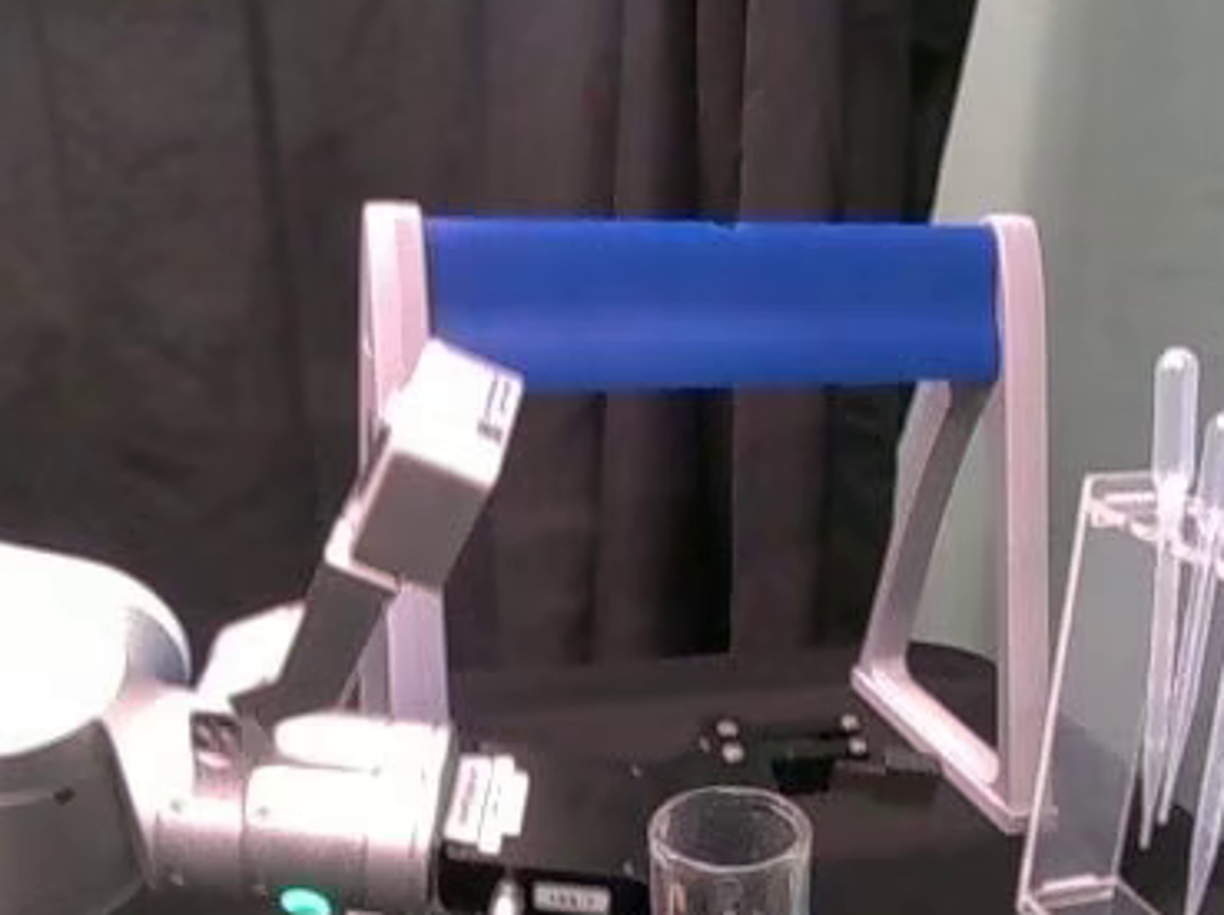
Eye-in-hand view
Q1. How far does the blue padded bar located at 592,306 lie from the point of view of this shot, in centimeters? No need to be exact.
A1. 53cm

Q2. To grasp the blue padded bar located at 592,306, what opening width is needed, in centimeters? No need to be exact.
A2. 7cm

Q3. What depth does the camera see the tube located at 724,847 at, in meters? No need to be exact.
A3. 0.15m

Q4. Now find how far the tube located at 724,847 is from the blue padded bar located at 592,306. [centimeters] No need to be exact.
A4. 40cm

